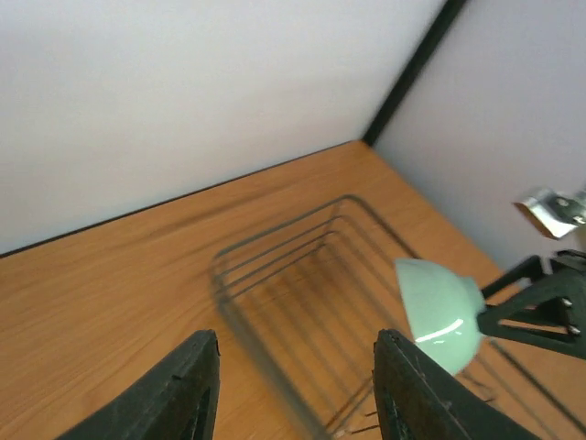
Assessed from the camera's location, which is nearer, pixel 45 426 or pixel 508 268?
pixel 45 426

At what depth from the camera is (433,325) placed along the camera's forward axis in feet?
0.945

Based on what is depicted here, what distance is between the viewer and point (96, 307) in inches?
15.89

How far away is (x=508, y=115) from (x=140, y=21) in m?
0.633

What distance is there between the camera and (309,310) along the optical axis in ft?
1.628

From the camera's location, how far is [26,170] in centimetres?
35.6

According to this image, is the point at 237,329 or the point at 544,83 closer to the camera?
the point at 237,329

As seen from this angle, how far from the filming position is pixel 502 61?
63.5 centimetres

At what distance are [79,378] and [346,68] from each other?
0.570 m

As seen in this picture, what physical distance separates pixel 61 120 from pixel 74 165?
0.202 feet

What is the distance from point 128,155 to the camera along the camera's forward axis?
1.409ft

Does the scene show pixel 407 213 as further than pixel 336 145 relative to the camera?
No

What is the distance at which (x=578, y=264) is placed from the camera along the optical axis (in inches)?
10.85

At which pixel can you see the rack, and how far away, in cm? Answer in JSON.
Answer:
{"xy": [302, 303], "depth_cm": 49.9}

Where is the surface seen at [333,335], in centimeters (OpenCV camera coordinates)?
(5.9, 15.4, 48.5)

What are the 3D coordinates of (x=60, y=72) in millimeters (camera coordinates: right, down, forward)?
(-201, -130, 310)

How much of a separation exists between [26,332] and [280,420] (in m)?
0.284

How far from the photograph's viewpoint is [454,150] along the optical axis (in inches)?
29.31
